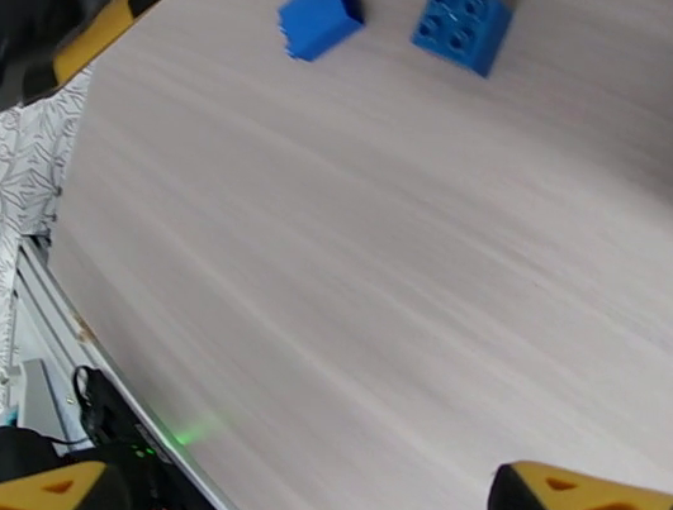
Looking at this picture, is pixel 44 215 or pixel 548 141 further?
pixel 44 215

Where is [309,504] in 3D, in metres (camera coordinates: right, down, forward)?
(-0.014, 0.141, 0.279)

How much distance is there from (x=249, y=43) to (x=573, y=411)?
26.1 cm

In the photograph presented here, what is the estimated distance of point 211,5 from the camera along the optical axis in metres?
0.319

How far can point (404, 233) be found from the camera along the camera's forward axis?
240 mm

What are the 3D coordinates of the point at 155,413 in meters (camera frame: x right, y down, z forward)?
(-0.133, 0.118, 0.366)

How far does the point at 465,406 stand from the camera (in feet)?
0.733

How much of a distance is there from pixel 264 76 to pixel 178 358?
7.53 inches

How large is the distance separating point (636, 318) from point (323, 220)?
0.513ft

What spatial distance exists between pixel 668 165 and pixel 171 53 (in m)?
0.318

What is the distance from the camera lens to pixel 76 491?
7.5 centimetres

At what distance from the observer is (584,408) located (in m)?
0.191

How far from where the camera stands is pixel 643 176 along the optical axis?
17.5 centimetres

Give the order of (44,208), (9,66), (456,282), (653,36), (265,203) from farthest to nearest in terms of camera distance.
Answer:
(44,208) → (265,203) → (456,282) → (653,36) → (9,66)

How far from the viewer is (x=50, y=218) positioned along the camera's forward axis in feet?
1.783

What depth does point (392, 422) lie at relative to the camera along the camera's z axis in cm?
24.6

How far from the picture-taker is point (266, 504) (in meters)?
0.299

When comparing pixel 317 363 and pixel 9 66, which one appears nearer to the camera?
pixel 9 66

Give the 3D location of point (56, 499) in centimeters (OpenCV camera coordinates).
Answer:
(-4.5, 4.1, 7.1)

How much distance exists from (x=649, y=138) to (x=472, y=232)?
85 millimetres

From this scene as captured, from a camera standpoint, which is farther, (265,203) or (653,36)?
(265,203)

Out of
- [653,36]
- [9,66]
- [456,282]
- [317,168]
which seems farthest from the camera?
[317,168]

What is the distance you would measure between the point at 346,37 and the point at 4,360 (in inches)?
23.34
